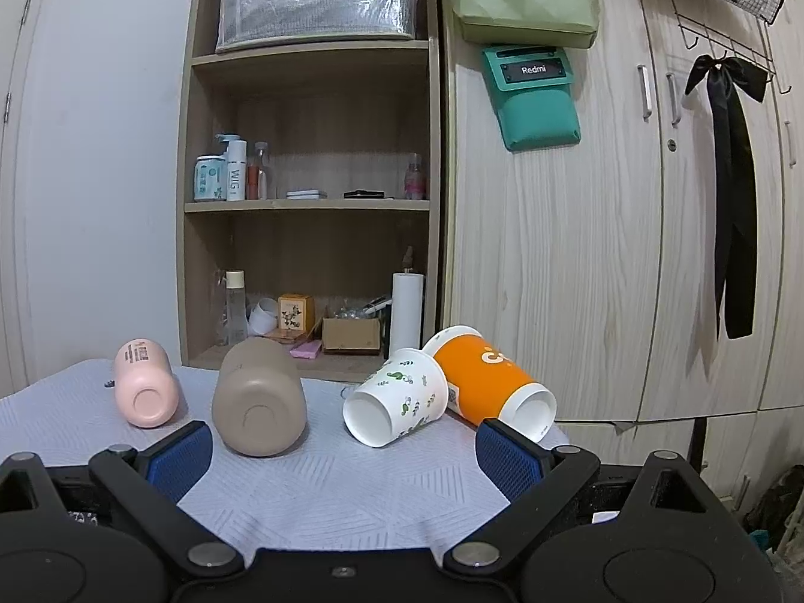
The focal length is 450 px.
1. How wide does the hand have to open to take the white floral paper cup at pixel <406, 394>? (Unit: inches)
2.4
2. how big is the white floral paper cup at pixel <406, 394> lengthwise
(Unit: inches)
3.9
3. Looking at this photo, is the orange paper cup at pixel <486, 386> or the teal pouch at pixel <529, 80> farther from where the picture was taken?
teal pouch
